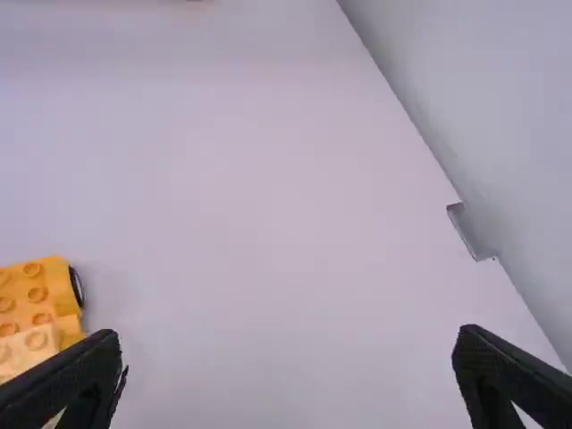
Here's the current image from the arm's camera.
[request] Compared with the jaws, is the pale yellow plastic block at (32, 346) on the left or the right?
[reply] left
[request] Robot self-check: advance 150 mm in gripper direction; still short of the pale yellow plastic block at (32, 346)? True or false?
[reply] false
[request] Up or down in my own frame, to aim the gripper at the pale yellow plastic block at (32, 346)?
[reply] down
